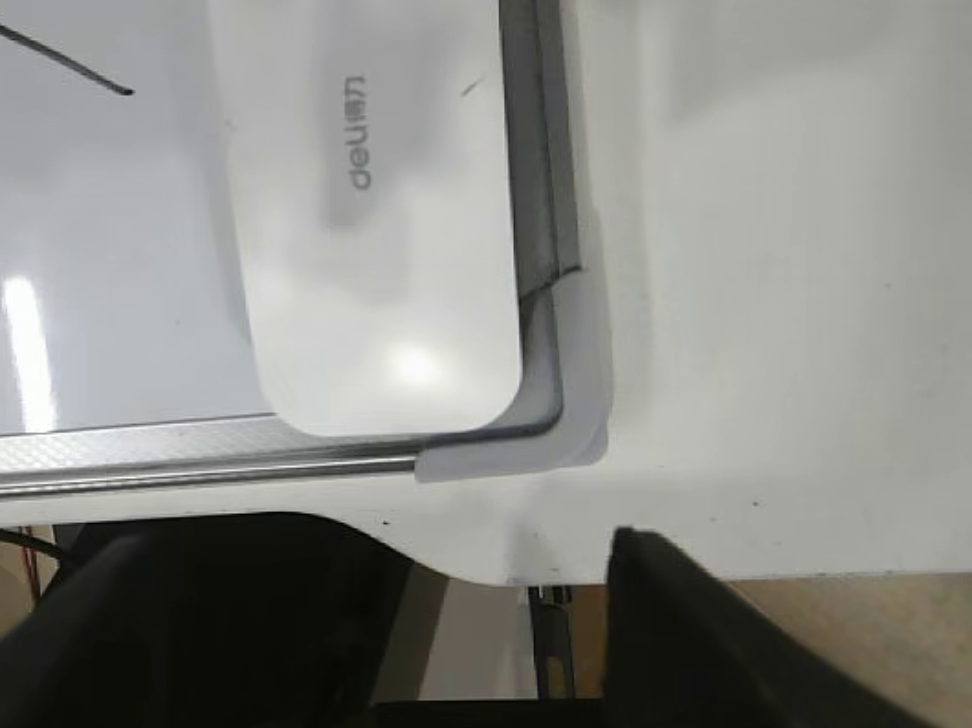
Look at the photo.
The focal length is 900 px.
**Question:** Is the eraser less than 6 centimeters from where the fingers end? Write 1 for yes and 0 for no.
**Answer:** 0

